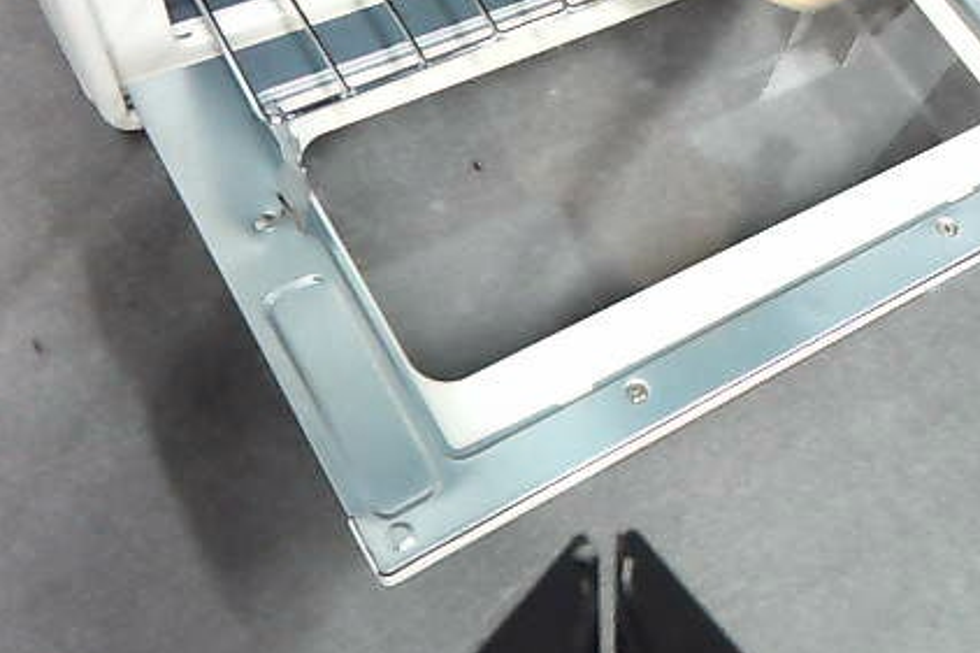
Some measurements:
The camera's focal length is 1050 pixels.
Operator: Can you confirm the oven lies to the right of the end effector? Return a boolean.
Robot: false
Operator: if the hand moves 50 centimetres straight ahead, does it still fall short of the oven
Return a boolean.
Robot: false
